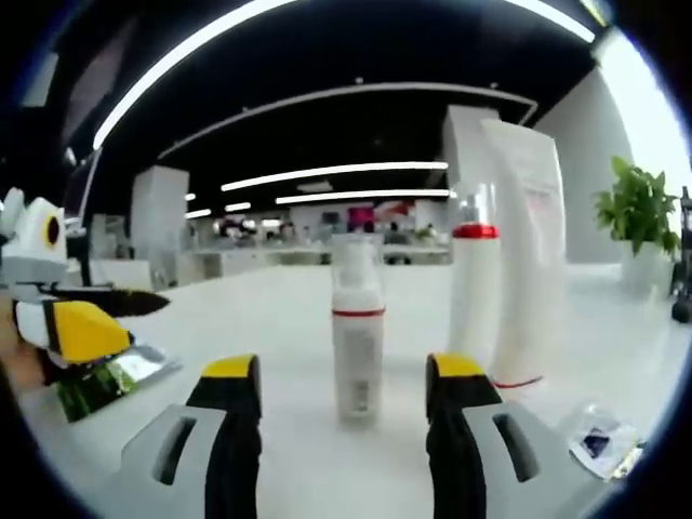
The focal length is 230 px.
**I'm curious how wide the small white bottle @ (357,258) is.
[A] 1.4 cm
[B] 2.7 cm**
[B]

